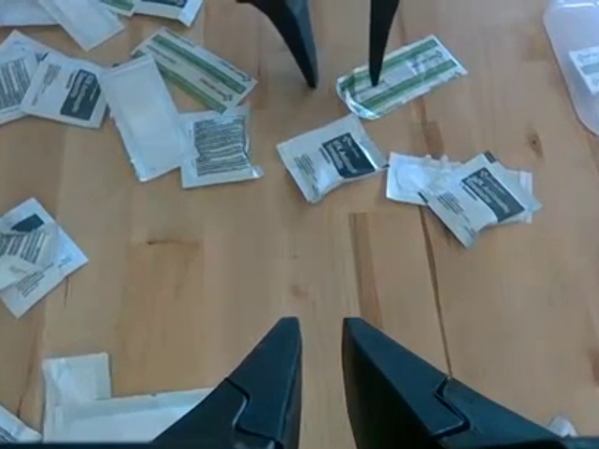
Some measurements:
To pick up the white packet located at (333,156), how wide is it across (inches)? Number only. 2.2
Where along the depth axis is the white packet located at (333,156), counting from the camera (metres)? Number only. 0.304
